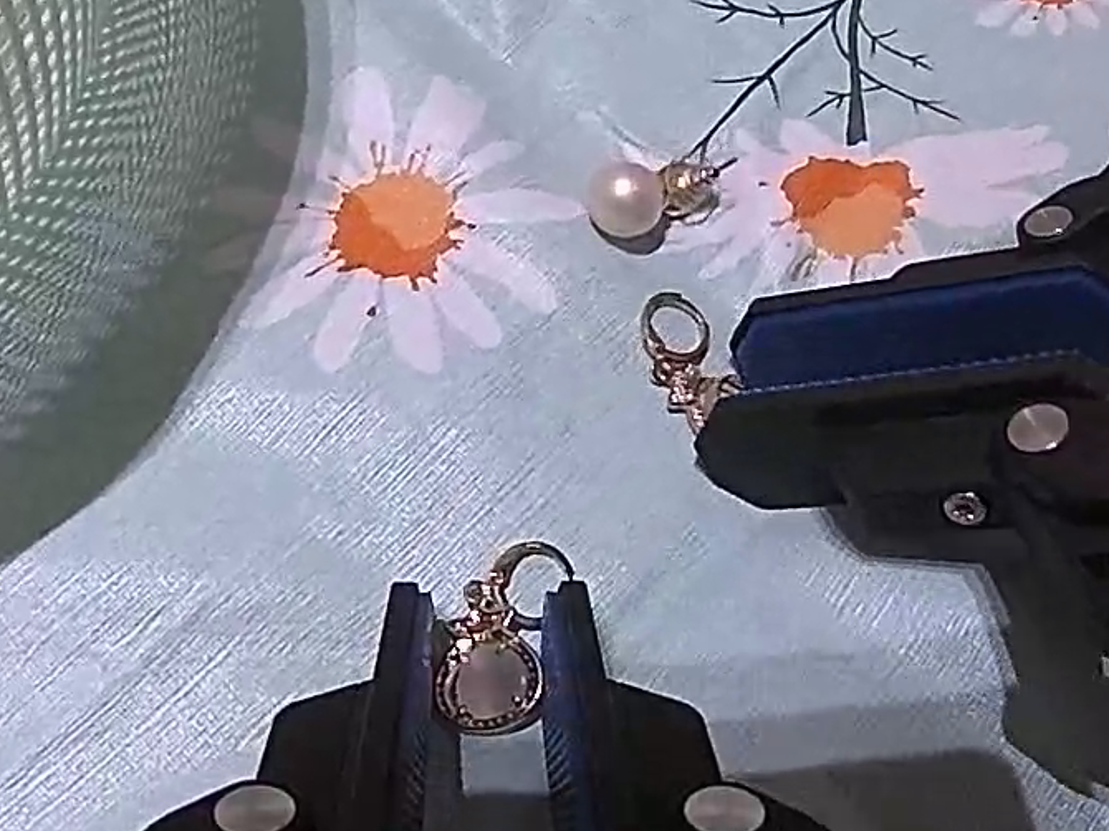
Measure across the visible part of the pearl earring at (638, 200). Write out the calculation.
Physical size ≈ 2.0 cm
Edges: (586, 202), (717, 199)
Size in the image = √((717 − 586)² + (202 − 199)²) = 131 px
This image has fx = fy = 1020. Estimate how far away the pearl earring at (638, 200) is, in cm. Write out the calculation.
Distance = focal length × physical size / size in the image = 1020 × 2.0 / 131 = 15.6 cm
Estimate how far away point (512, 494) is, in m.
0.13
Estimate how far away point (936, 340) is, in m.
0.12
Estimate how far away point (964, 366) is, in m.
0.10
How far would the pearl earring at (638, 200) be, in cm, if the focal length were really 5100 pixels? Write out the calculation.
Distance = focal length × physical size / size in the image = 5100 × 2.0 / 131 = 77.9 cm
